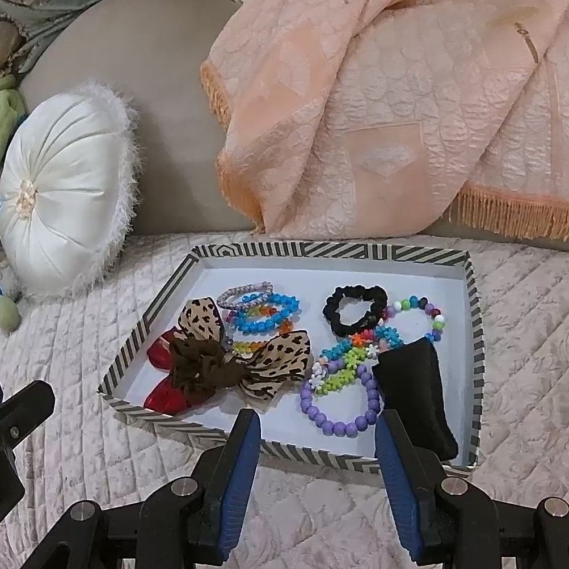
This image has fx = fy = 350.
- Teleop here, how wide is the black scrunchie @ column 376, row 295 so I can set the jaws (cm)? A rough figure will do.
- Close to 6 cm.
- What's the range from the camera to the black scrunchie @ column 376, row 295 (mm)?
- I'd estimate 328 mm.
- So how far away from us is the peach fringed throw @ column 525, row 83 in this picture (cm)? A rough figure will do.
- Approximately 24 cm.
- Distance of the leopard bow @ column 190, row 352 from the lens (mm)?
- It's 271 mm away.
